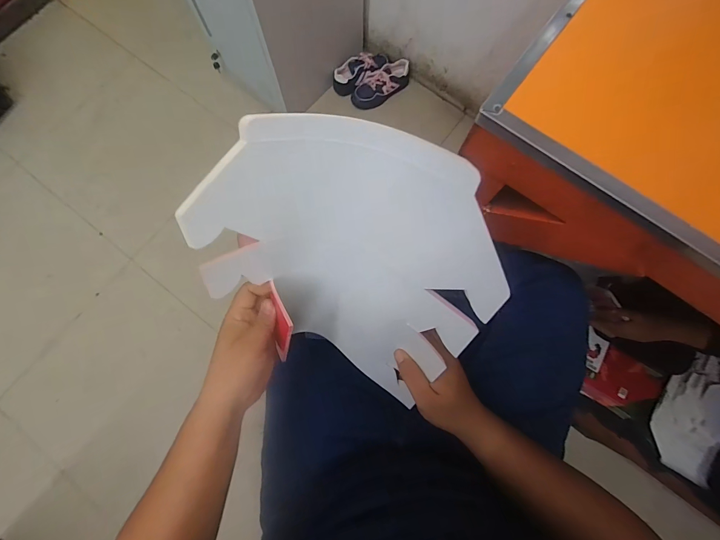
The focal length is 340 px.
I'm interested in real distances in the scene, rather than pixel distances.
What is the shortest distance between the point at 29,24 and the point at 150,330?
145.2 centimetres

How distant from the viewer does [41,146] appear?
4.212 ft

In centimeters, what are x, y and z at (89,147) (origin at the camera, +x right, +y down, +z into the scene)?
(-102.7, -46.6, 129.0)

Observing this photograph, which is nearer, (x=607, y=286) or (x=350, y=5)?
(x=607, y=286)

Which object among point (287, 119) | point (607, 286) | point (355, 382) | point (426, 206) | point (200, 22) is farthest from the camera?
point (200, 22)

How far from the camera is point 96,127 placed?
51.47 inches

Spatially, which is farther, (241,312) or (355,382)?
(355,382)

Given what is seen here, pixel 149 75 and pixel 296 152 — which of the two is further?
pixel 149 75

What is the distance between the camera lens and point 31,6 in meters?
1.447

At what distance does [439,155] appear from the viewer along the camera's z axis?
230 millimetres

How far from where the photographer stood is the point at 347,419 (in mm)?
498

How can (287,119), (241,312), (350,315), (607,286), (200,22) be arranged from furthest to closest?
(200,22) > (607,286) > (350,315) > (241,312) > (287,119)

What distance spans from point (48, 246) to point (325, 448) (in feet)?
4.470

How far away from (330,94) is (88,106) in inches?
37.68

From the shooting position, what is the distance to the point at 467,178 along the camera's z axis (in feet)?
0.748

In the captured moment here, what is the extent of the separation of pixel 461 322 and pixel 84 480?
137.2 centimetres

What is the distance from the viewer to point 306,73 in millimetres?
1278

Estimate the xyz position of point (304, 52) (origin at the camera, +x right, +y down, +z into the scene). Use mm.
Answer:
(-201, -786, 1228)

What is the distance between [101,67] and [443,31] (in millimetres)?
1363

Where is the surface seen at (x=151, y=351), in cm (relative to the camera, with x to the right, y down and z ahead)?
(-71.9, 28.0, 117.0)

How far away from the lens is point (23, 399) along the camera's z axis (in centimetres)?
107.6

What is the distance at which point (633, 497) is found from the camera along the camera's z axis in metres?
1.055

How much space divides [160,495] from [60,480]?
1137mm
